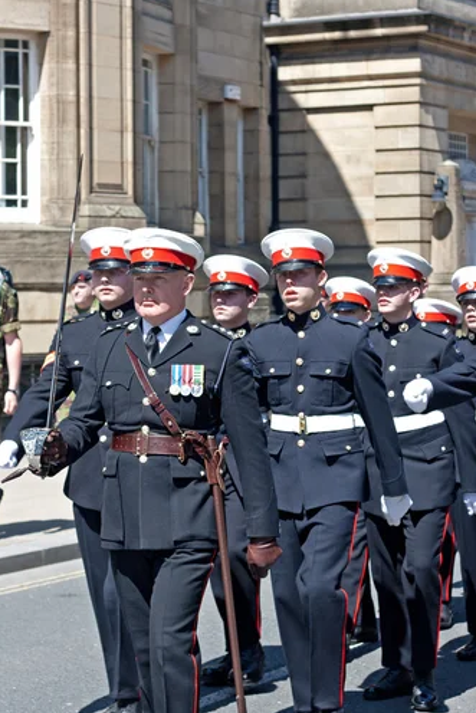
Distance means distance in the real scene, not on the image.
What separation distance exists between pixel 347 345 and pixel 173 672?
2605 mm

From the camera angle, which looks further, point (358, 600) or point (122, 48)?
point (122, 48)

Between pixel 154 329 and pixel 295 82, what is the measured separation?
133 ft

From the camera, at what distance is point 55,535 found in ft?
77.7

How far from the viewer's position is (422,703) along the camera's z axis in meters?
14.5

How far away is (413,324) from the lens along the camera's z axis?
623 inches

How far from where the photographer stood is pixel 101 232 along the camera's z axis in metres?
14.4

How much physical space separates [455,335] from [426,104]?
35084 mm

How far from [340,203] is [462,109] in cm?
246

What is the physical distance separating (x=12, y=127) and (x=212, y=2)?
975 centimetres

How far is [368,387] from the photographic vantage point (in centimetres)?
1345

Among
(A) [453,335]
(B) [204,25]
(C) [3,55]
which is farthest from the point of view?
(B) [204,25]

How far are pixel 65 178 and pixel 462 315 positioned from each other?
66.5 feet

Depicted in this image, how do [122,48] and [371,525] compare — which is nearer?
[371,525]

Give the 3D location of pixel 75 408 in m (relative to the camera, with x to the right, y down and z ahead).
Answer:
(-0.59, 0.19, 12.37)

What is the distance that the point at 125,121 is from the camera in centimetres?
3958

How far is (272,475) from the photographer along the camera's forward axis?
12.7 metres

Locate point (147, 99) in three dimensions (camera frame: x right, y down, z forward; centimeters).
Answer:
(-115, -327, 4338)

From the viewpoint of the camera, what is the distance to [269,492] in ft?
38.6

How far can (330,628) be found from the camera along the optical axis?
43.1ft

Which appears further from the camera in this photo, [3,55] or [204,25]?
[204,25]

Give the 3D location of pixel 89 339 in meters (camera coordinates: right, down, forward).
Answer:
(-0.63, -0.07, 14.49)

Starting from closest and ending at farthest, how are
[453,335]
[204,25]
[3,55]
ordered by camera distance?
[453,335] < [3,55] < [204,25]
